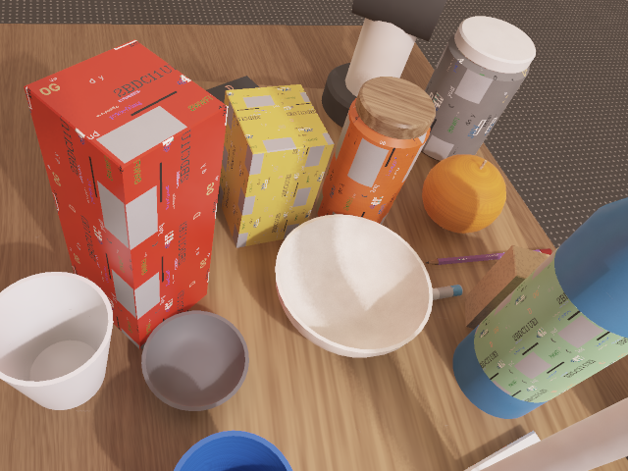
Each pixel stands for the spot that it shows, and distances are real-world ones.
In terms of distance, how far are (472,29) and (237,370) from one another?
401 millimetres

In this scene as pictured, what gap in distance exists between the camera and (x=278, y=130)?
40.2 cm

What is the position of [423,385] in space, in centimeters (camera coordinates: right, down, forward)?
(9.0, 12.4, 43.6)

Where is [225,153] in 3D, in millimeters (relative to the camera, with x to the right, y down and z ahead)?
(-79, -73, 453)

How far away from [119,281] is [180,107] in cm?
13.1

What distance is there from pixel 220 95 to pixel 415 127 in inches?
9.19

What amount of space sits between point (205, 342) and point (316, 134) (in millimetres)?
188

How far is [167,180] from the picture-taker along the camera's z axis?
276 mm

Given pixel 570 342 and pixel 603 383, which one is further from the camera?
pixel 603 383

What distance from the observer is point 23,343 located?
1.151 feet

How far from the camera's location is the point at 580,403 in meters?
0.46

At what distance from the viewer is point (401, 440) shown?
0.40 meters

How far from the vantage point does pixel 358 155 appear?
0.43m

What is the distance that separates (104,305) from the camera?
13.09 inches

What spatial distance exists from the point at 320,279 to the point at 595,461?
25.5 cm

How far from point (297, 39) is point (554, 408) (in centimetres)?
53.6

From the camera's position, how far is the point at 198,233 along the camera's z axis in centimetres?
35.0

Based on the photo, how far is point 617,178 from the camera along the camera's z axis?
1.74 meters

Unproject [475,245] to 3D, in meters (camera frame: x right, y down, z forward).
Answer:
(0.166, 0.011, 0.545)
